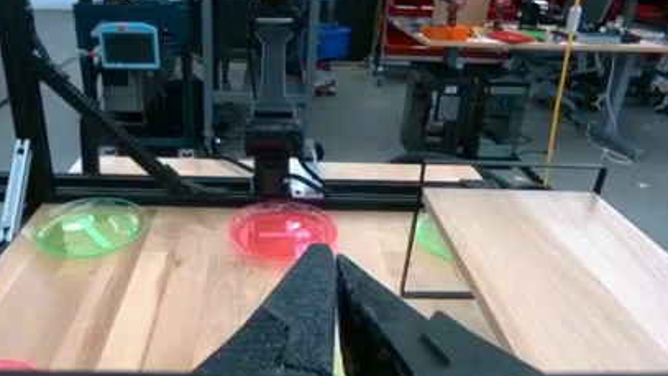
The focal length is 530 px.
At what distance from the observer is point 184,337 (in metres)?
0.544

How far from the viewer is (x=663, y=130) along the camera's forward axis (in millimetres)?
3849

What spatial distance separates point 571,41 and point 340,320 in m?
3.132

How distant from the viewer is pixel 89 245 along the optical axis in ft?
2.196

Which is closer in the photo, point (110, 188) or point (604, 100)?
point (110, 188)

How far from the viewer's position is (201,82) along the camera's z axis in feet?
9.732

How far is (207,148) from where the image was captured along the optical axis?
286.2 centimetres

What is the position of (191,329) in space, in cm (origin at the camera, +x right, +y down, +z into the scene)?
(-15.4, 15.1, 55.5)

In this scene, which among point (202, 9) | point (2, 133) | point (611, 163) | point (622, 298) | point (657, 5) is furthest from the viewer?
point (657, 5)

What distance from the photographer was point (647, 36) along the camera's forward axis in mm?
3293

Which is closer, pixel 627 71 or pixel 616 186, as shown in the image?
pixel 616 186

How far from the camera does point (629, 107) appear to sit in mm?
4252

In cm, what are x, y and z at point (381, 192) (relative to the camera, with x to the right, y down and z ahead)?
(7.2, 0.7, 85.3)

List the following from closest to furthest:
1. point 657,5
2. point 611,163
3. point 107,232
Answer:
point 107,232 < point 611,163 < point 657,5

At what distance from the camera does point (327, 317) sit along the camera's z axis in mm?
74

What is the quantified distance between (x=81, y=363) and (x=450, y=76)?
8.959 feet

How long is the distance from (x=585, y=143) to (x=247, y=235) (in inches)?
128.36

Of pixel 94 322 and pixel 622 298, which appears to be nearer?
pixel 622 298

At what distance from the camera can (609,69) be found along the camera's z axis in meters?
3.629

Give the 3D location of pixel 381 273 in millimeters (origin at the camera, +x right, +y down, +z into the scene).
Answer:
(57, 108, 683)

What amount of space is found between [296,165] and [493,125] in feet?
7.975

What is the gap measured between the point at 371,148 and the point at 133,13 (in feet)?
4.883

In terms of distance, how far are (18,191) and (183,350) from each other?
1.187 ft
